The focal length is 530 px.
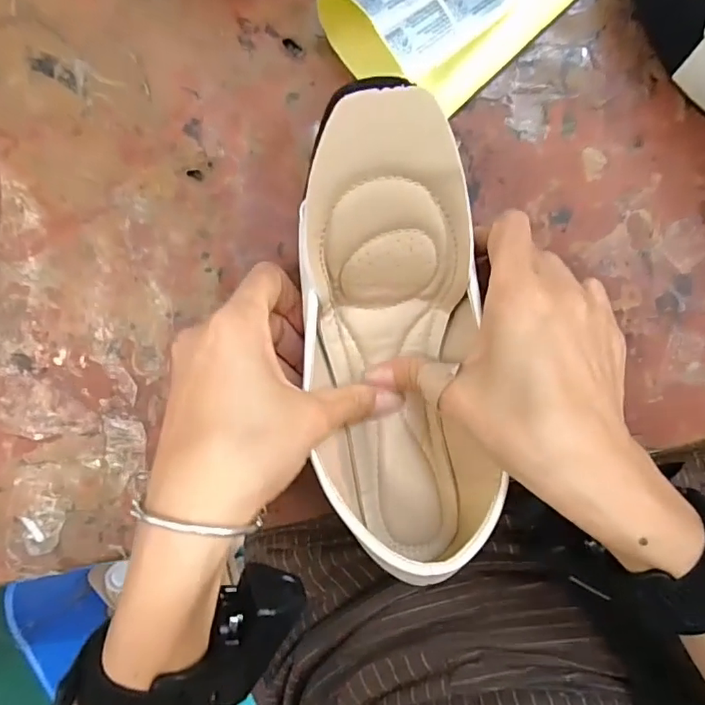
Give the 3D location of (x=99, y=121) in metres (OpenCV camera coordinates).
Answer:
(-0.125, -0.115, 0.284)

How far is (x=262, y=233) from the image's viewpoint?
0.282 meters

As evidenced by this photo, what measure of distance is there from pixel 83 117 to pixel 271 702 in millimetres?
387

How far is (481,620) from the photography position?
312 millimetres

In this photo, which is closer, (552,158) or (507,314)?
(507,314)

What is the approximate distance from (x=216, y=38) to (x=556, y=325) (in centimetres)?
21.7

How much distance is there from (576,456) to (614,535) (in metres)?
0.035

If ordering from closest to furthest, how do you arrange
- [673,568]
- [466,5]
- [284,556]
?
1. [673,568]
2. [466,5]
3. [284,556]

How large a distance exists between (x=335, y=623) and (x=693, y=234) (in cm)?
32.9

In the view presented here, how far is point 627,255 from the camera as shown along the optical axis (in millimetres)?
288

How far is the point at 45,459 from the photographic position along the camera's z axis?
0.297 metres

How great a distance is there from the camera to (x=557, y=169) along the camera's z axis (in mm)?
285

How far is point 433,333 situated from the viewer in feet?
0.890

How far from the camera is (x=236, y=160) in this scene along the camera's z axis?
28.3cm

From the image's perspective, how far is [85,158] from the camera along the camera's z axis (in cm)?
28.5

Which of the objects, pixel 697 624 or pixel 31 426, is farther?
pixel 31 426

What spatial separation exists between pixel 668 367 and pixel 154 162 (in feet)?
0.975

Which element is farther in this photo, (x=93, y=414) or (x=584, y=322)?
(x=93, y=414)

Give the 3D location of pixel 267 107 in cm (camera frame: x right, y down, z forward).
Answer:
(-4.2, -12.3, 28.2)

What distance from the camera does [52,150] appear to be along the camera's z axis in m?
0.284

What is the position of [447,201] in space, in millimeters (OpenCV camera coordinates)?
(39, -61, 220)

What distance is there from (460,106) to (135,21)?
165 mm

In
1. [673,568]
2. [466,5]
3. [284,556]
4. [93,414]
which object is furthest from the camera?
[284,556]
